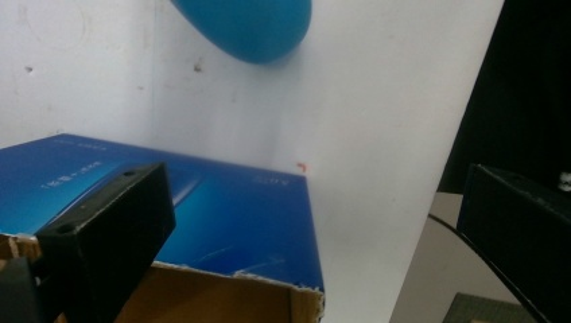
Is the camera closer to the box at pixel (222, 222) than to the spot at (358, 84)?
Yes
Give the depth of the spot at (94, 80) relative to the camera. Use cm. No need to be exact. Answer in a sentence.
The distance between the lens and the spot at (94, 80) is 27 centimetres.
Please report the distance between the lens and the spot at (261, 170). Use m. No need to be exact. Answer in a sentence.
The spot at (261, 170) lies at roughly 0.29 metres from the camera.
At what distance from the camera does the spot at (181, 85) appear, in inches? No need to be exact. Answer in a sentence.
The spot at (181, 85) is at a depth of 11 inches.
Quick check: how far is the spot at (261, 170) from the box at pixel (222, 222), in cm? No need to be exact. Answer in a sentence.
The distance separating the spot at (261, 170) and the box at pixel (222, 222) is roughly 11 centimetres.
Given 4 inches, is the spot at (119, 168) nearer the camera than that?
No
